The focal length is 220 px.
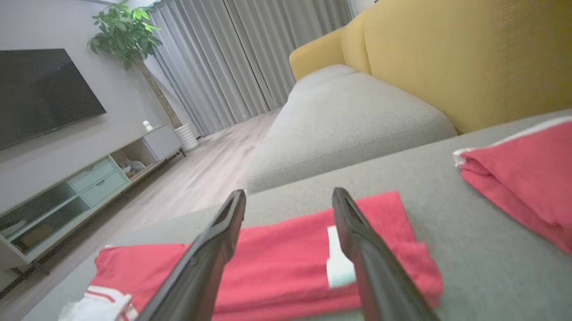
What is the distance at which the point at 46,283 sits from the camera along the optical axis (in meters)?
1.332

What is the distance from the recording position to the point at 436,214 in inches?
8.19

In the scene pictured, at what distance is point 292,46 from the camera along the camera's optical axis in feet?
10.262

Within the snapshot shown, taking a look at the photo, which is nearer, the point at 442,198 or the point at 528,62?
the point at 442,198

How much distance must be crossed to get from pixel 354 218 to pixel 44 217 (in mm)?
2294

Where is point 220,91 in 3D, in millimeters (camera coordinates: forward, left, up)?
(3529, 1058, 1398)

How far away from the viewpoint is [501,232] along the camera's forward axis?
0.556 ft

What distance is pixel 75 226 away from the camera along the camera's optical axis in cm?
162.4

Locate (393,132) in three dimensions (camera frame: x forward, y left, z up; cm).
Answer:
(50.8, -24.8, 10.6)

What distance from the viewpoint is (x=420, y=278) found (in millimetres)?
148

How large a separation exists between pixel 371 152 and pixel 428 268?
403mm

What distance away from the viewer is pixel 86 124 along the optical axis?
2.169 meters

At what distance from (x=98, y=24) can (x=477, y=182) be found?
3788mm

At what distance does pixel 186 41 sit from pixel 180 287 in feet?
13.351

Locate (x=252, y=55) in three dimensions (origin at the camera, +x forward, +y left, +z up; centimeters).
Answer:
(324.0, 50.5, 181.6)

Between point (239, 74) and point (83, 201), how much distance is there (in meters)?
2.602

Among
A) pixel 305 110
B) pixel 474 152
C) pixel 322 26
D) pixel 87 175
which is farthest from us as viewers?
pixel 322 26

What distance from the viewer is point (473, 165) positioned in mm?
216

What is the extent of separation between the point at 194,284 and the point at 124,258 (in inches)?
13.40

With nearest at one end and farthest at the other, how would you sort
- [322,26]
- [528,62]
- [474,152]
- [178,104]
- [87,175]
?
[474,152], [528,62], [87,175], [322,26], [178,104]

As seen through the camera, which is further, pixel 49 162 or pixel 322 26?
pixel 322 26

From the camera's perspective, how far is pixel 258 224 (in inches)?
12.20

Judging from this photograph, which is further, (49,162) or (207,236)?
(49,162)
